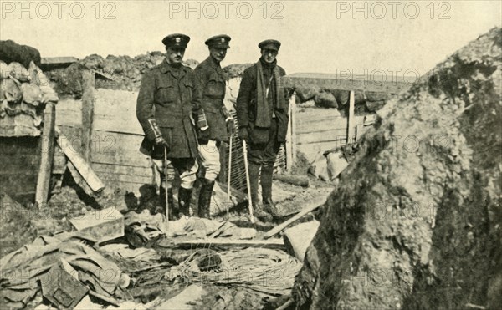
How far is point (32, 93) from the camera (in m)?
7.594
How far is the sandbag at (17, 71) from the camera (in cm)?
760.2
